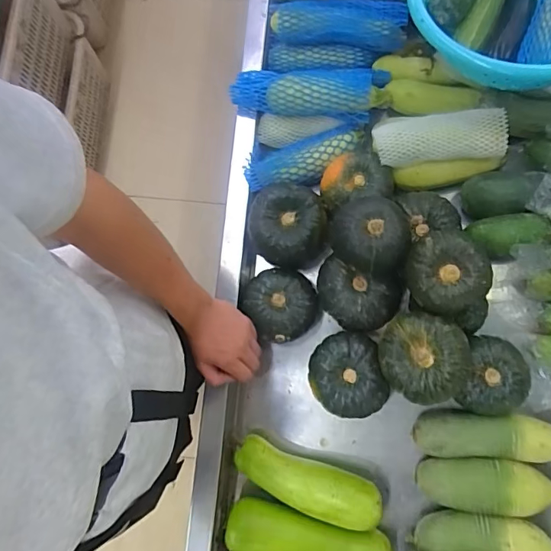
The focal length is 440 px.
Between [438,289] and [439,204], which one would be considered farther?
[439,204]

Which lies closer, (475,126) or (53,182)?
(53,182)

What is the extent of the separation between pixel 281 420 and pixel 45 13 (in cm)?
114.4

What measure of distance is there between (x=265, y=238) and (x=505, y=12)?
48.6cm

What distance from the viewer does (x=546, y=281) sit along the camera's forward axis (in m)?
0.607

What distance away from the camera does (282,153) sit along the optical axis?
0.705 metres

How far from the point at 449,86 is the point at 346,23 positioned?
19.3cm

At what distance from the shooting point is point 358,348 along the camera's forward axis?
2.057 feet

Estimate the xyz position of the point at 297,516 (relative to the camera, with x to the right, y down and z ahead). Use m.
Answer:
(0.031, 0.320, 0.637)

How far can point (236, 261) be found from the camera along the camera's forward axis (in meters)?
2.117

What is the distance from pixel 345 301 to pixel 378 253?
98mm

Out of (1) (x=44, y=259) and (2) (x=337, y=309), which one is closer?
(1) (x=44, y=259)

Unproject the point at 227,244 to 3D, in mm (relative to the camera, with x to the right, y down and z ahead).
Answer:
(-219, -153, 2067)

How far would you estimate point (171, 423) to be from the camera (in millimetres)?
565

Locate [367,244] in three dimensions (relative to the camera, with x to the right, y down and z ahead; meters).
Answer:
(0.119, -0.042, 0.563)

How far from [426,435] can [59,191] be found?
532 mm

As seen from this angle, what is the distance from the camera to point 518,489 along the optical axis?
575 mm

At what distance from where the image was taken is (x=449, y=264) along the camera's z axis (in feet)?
1.779

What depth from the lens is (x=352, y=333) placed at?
64.1 centimetres

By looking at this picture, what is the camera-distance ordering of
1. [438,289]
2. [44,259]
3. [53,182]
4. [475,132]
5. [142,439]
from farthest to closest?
1. [475,132]
2. [438,289]
3. [142,439]
4. [53,182]
5. [44,259]

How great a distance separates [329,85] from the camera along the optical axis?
0.643 meters

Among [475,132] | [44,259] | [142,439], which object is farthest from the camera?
[475,132]

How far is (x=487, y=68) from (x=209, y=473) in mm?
703
